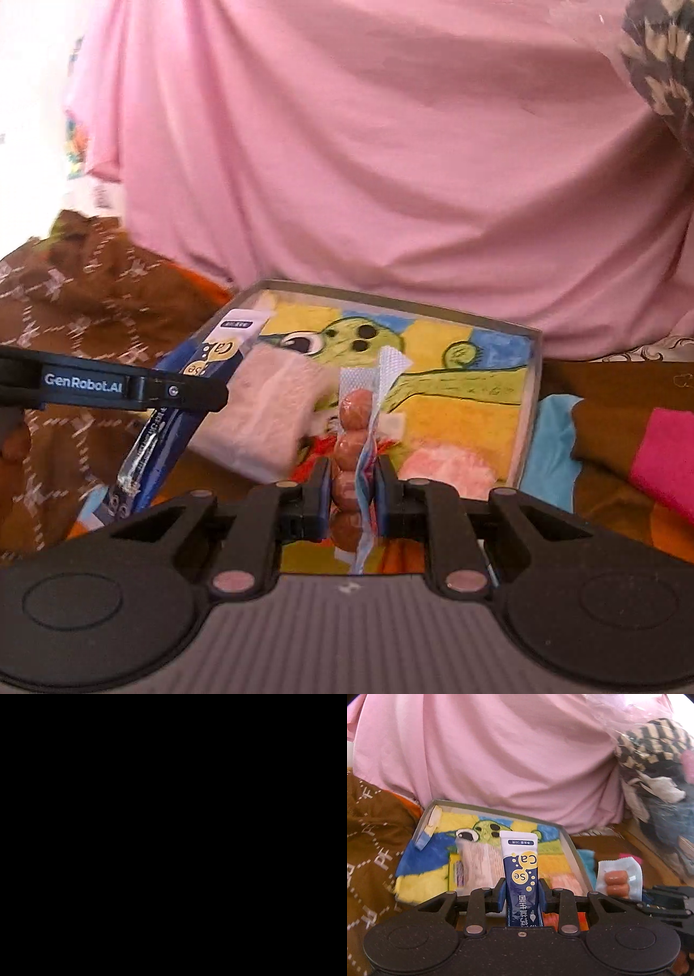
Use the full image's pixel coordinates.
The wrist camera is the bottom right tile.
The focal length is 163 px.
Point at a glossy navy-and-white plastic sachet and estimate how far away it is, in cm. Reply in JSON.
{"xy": [521, 867], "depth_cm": 15.7}
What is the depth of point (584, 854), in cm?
38.2
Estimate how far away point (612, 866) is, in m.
0.180
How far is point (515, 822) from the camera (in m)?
0.416
